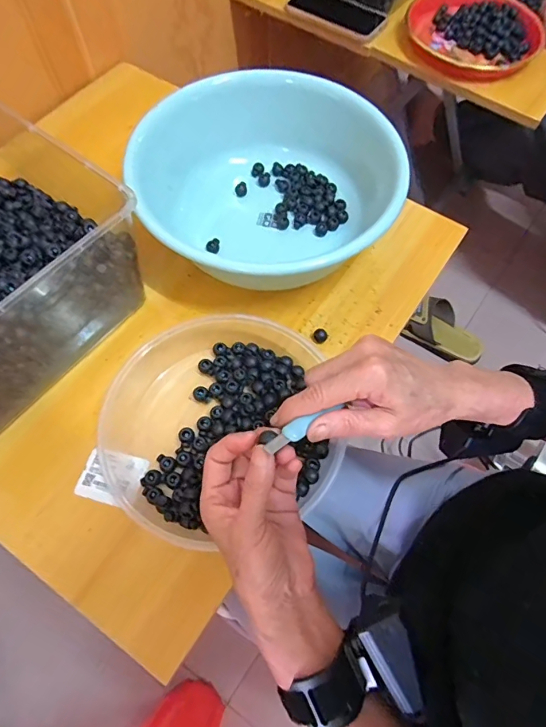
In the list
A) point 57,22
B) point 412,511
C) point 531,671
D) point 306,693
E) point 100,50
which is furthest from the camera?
point 100,50

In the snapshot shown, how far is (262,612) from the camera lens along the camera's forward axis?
27.4cm

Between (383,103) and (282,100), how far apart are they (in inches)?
21.57

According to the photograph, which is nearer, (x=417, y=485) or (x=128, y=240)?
(x=128, y=240)

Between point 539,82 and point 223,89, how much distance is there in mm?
532

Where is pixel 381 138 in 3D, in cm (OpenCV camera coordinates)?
(13.3, -27.3, 55.0)

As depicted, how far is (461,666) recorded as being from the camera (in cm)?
36.9

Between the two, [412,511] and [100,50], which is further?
[100,50]

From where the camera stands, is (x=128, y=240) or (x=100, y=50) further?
(x=100, y=50)

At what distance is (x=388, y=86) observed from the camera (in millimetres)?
938

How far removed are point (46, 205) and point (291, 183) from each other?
29.4 centimetres

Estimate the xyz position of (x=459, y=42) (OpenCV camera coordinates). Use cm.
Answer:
(30.4, -52.0, 73.4)

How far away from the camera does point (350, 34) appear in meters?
0.745

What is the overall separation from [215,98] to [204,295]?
0.219 meters

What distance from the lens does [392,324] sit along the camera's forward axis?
0.508m

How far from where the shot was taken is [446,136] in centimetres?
115.9

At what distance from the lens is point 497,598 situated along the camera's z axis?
397mm

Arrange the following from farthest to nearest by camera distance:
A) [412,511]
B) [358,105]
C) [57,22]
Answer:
1. [57,22]
2. [358,105]
3. [412,511]

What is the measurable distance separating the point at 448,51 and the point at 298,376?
63.4 cm

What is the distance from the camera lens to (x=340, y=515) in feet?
1.675

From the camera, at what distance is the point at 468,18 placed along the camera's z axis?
73.7cm

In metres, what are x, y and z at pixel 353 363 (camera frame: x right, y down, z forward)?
(0.056, 0.000, 0.305)

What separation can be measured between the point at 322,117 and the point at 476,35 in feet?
1.265
